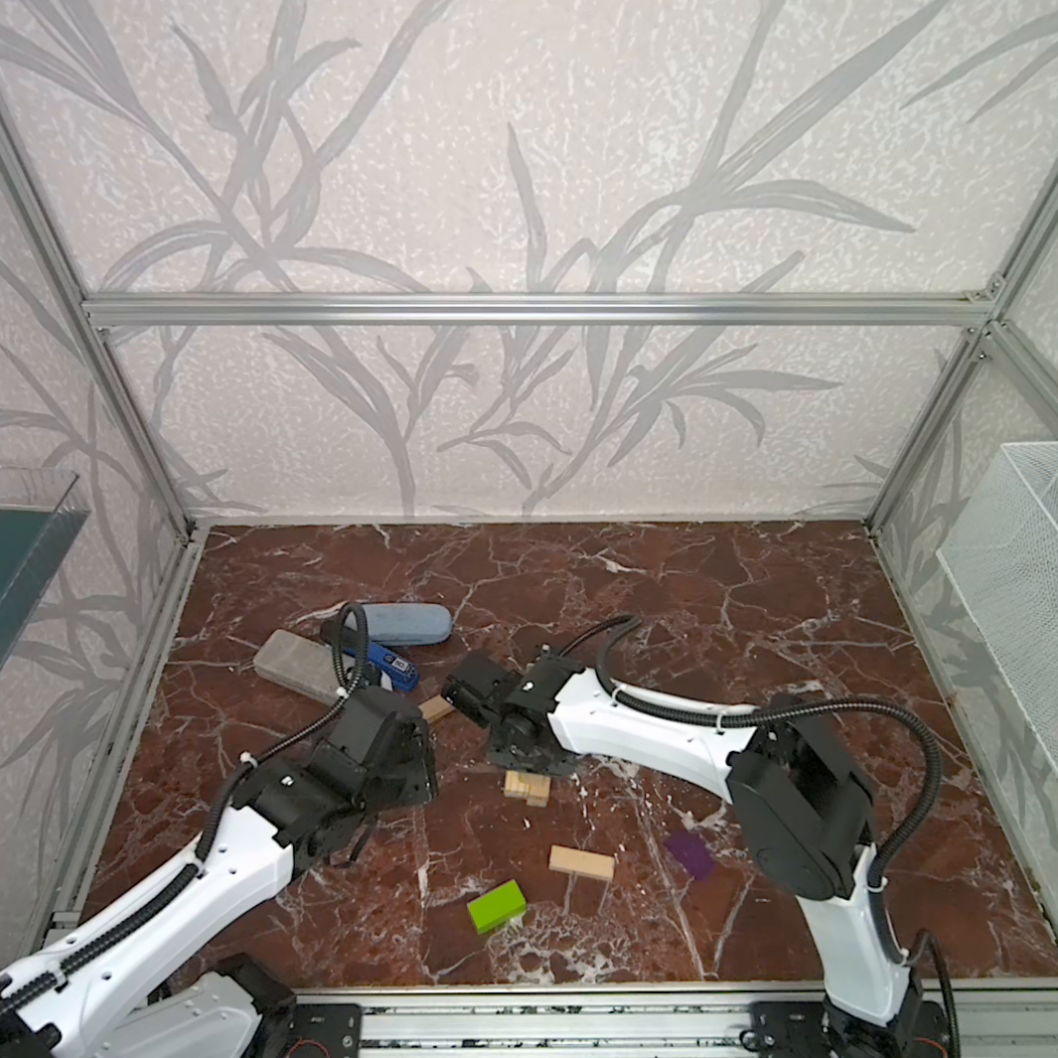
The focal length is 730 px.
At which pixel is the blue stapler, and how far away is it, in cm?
(344, 638), 103.9 cm
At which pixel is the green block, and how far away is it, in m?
(502, 905), 0.826 m
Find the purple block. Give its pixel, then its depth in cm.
(698, 858), 87.9 cm
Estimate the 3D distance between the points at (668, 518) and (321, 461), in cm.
59.5
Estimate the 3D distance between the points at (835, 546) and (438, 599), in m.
0.661
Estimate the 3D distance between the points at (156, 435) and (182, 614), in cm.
28.0
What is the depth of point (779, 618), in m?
1.122
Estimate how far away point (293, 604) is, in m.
1.134
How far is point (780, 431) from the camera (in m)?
1.161
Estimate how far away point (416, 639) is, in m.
1.066
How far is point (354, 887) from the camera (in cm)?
85.8
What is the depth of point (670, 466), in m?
1.210
